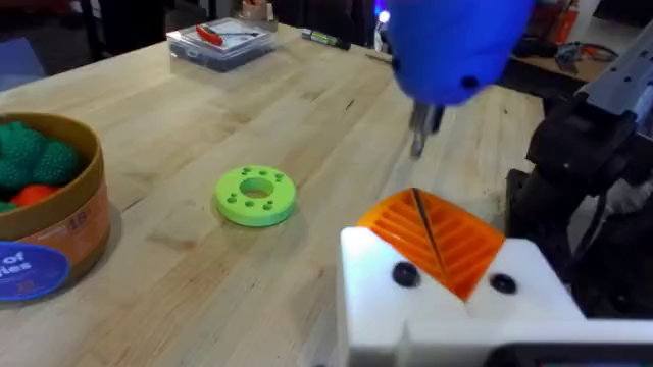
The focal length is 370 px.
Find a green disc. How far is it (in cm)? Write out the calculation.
Position in the image: (255, 194)
Edges: (214, 196), (295, 196)
Span in the image = 295 − 214 = 81 px
Physical span ≈ 8.6 cm
Distance from the camera = focal length × physical span / span in the image = 370 × 8.6 / 81 = 39.3 cm
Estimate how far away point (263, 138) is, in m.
0.532
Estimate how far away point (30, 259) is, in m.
0.259
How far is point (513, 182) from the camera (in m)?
0.515
